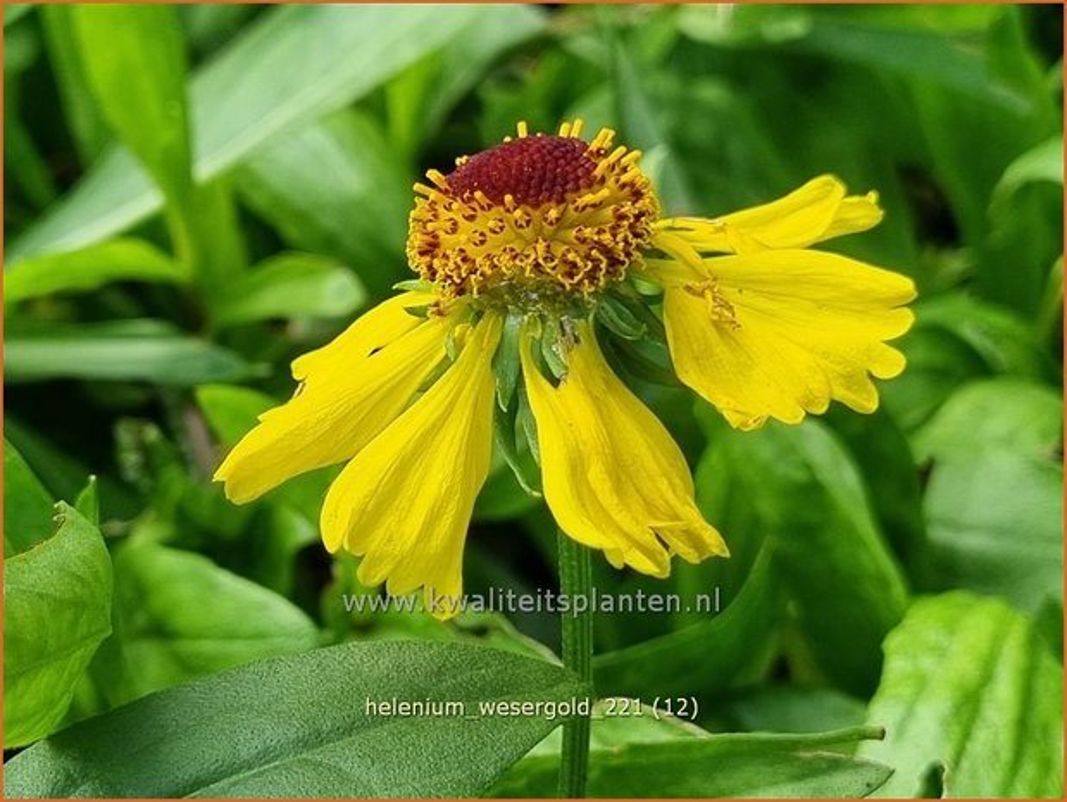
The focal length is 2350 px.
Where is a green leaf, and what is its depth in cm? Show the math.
Position in the image: (714, 770)
Edges: (493, 787), (886, 766)
Span in pixels = √((886 - 493)² + (787 - 766)²) = 394 px
Physical span ≈ 3.0 cm
Depth = focal length × physical span / span in pixels = 2350 × 3.0 / 394 = 17.9 cm
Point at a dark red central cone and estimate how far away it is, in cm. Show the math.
Position in the image: (526, 171)
Edges: (449, 180), (595, 162)
Span in pixels = √((595 - 449)² + (180 - 162)²) = 147 px
Physical span ≈ 1.1 cm
Depth = focal length × physical span / span in pixels = 2350 × 1.1 / 147 = 17.6 cm
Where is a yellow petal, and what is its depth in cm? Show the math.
Position in the image: (421, 480)
Edges: (376, 583), (493, 314)
Span in pixels = √((493 - 376)² + (583 - 314)²) = 293 px
Physical span ≈ 2.1 cm
Depth = focal length × physical span / span in pixels = 2350 × 2.1 / 293 = 16.8 cm
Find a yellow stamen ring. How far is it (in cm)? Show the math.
Position in the image: (533, 218)
Edges: (407, 242), (654, 195)
Span in pixels = √((654 - 407)² + (242 - 195)²) = 251 px
Physical span ≈ 1.9 cm
Depth = focal length × physical span / span in pixels = 2350 × 1.9 / 251 = 17.8 cm
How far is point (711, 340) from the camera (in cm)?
17.2
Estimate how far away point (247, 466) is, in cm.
16.7
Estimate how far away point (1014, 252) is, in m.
0.251
